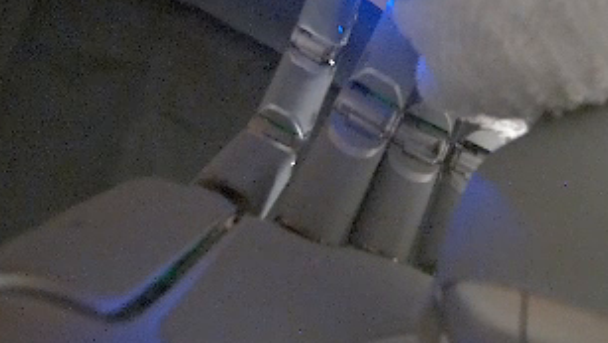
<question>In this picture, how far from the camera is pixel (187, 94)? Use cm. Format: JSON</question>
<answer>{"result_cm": 41.4}</answer>
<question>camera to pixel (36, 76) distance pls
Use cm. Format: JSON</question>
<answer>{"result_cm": 41.4}</answer>
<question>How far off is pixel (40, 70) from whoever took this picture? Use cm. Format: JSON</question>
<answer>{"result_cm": 41.3}</answer>
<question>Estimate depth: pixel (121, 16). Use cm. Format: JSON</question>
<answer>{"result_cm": 40.3}</answer>
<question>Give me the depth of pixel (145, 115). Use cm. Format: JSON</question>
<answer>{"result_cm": 41.9}</answer>
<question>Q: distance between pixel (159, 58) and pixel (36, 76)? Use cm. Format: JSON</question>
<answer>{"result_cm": 9.3}</answer>
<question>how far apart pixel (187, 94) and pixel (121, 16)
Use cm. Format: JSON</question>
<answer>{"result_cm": 7.5}</answer>
